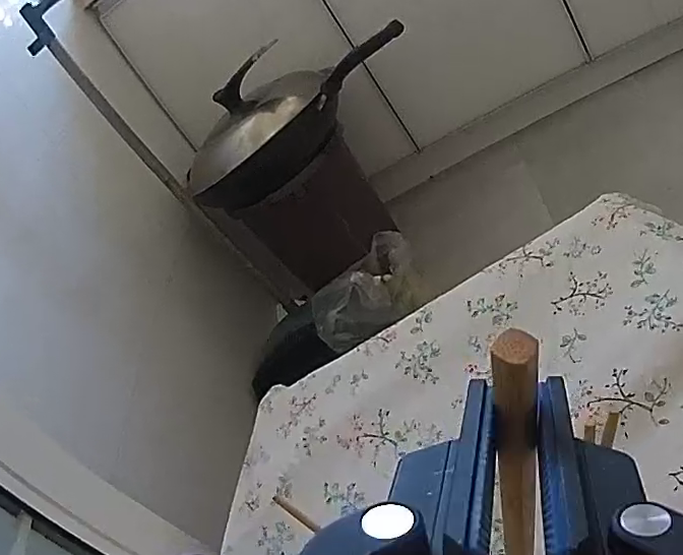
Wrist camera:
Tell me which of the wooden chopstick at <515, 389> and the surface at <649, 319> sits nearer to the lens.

The wooden chopstick at <515, 389>.

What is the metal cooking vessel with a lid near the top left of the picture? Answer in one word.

Wok

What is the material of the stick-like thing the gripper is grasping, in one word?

Wood

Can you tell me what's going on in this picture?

A blue gripper holds a wooden stick over a table with a floral cloth, while a lidded pan with a long handle and a clear plastic bag sit in the corner behind it.

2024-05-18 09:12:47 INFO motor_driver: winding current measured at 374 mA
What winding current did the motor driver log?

The logged winding current was 374 mA.

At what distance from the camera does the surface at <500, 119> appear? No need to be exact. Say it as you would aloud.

One thousand two hundred sixty-four millimetres.

